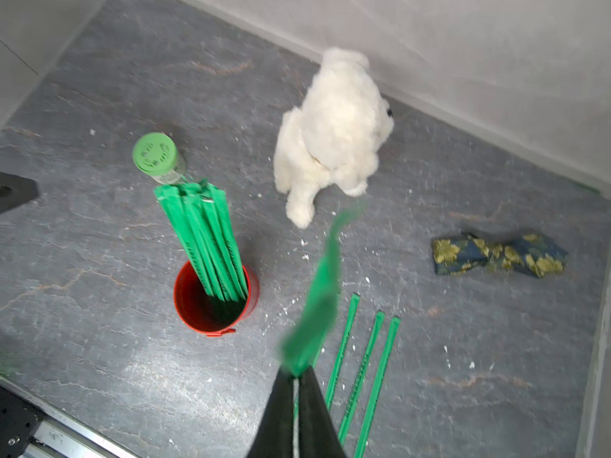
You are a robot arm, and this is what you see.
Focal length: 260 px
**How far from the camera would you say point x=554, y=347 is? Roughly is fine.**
Its depth is about 440 mm.

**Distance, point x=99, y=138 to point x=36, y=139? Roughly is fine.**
~110 mm

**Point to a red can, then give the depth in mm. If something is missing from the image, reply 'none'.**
x=210, y=308, 383 mm

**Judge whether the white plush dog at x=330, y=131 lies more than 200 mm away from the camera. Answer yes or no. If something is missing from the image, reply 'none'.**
Yes.

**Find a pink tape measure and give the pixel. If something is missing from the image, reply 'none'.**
none

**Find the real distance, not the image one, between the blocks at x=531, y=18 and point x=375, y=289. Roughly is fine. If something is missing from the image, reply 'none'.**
none

